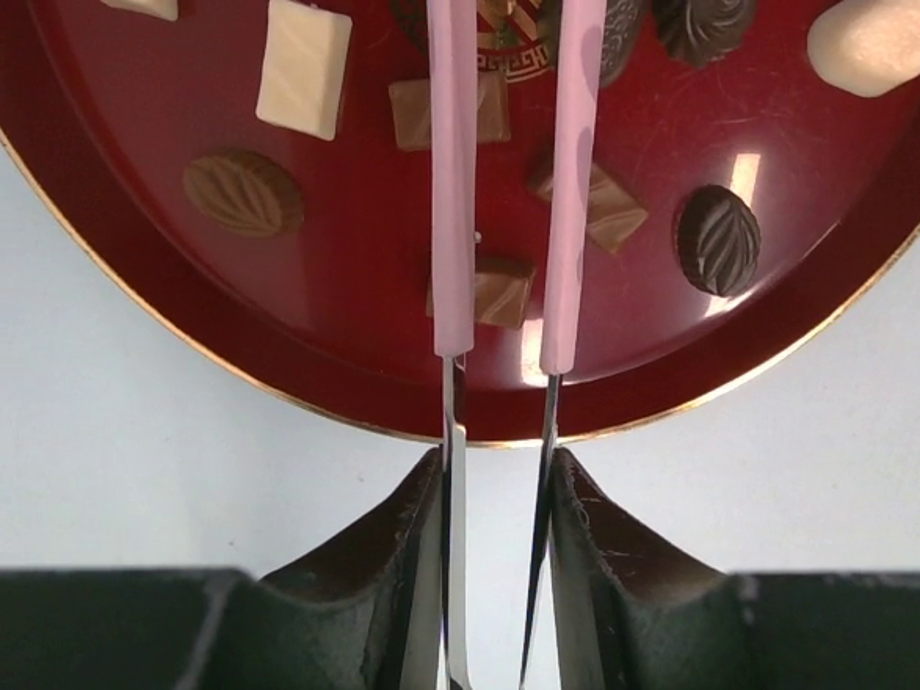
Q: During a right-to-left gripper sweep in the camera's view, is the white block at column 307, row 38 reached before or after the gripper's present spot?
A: After.
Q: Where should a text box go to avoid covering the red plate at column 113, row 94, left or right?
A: Right.
